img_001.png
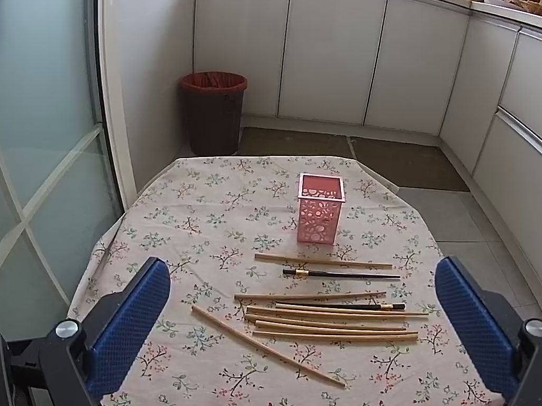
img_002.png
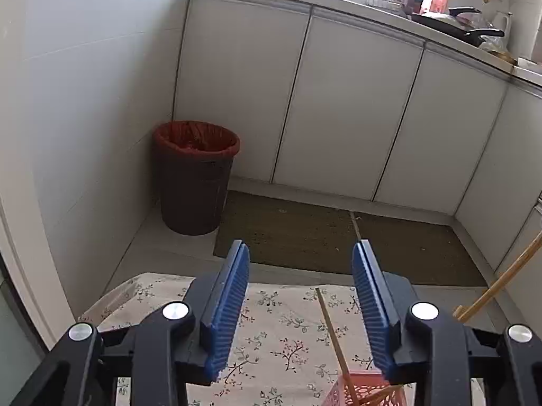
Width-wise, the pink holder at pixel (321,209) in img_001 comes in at 7 centimeters.
